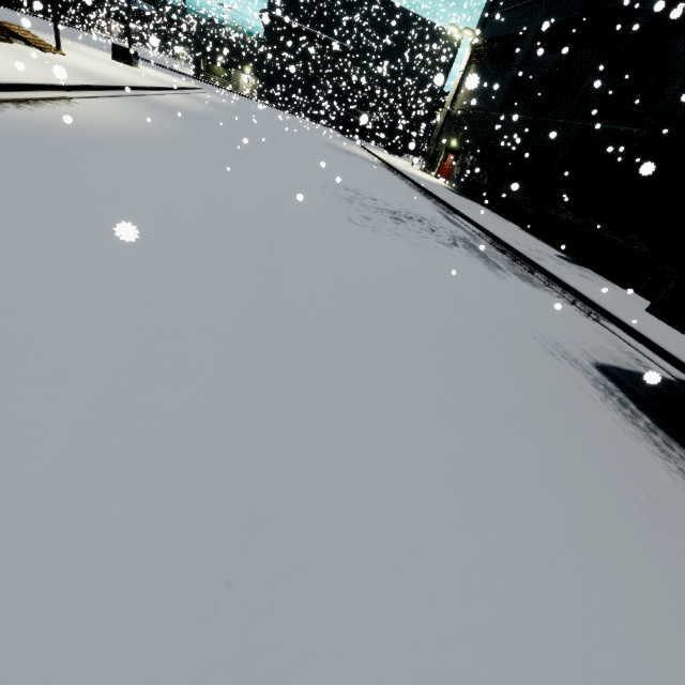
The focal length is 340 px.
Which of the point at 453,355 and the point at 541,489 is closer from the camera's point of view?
the point at 541,489

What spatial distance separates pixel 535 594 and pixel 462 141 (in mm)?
29585

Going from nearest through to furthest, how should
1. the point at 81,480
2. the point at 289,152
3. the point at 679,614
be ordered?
1. the point at 81,480
2. the point at 679,614
3. the point at 289,152

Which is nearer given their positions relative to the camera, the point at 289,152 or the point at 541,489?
the point at 541,489

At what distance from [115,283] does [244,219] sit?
3439mm

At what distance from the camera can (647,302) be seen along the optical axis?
38.0 feet

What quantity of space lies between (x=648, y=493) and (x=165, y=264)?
6079 mm

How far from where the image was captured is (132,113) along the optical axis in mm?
11867

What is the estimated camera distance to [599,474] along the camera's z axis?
11.8 feet

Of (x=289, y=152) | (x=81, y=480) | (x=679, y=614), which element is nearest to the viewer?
(x=81, y=480)

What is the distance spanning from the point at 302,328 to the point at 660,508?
4.19 metres

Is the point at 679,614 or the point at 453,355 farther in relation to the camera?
the point at 453,355

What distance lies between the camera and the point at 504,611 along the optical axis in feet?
7.09

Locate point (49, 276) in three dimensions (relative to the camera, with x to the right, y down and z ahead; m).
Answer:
(-2.94, -0.66, 3.45)

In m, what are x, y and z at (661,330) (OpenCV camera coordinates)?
(8.29, -0.32, 8.88)

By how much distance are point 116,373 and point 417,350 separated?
335 cm

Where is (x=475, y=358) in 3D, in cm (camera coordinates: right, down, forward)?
(191, 22, 490)

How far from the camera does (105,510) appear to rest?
1943 millimetres

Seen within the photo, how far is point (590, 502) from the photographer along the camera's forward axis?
3.21m

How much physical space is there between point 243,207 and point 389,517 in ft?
22.3

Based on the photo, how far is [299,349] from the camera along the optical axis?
3.75 meters

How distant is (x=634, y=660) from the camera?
2.17 meters

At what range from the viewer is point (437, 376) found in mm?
4168
